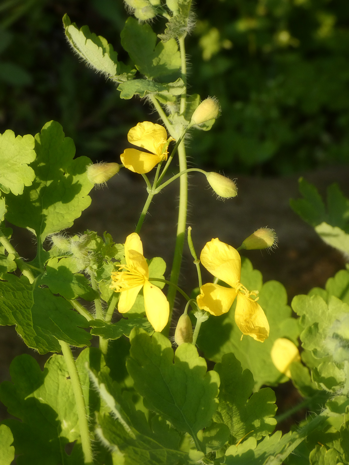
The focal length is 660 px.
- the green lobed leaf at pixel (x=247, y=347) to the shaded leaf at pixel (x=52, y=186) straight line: 9 cm.
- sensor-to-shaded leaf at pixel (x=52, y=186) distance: 20 cm.
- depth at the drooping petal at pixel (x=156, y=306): 18 cm.
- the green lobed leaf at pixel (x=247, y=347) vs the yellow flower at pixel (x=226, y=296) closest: The yellow flower.
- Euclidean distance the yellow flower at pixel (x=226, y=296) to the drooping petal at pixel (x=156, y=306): 2 cm.
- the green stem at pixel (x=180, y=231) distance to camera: 20 cm.
